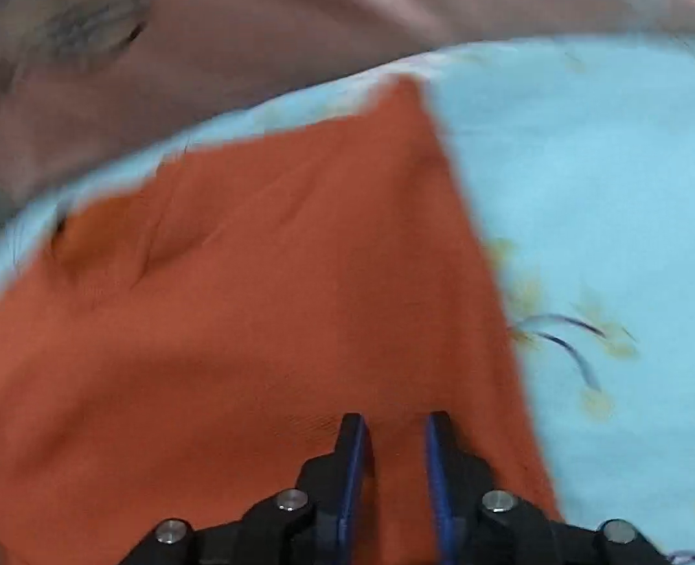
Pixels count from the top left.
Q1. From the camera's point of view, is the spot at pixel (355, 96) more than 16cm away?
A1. Yes.

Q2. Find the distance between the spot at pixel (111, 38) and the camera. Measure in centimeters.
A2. 19

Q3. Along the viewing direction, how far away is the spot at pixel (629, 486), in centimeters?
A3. 8

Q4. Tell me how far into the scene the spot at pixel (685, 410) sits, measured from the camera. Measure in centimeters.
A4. 8

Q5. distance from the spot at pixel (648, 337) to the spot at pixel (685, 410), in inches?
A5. 1

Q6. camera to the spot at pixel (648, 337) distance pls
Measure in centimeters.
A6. 10

